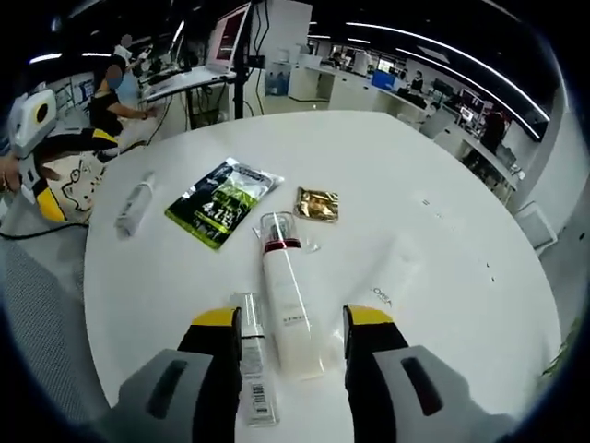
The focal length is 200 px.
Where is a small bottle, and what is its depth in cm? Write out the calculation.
Position in the image: (283, 258)
Edge pixels: (269, 299), (308, 292)
Size in the image = sqrt((308 - 269)^2 + (299 - 292)^2) = 40 px
True size ≈ 3.4 cm
Distance from the camera = focal length * true size / size in the image = 200 * 3.4 / 40 = 17.0 cm
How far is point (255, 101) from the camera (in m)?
1.853
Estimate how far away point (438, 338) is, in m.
0.160
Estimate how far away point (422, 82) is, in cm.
321.8
